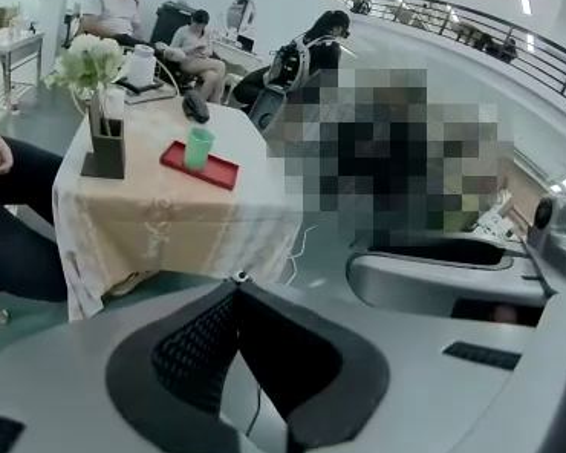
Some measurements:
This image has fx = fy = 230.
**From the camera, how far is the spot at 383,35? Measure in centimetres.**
Around 371.3 cm.

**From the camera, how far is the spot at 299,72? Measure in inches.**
Depth: 60.3 in.

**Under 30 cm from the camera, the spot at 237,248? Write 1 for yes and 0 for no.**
0

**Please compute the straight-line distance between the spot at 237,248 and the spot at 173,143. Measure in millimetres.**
Somewhere around 331 mm.

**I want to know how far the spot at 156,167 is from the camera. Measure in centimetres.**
Maybe 44.8 cm.

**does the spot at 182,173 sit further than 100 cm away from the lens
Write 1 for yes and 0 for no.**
0

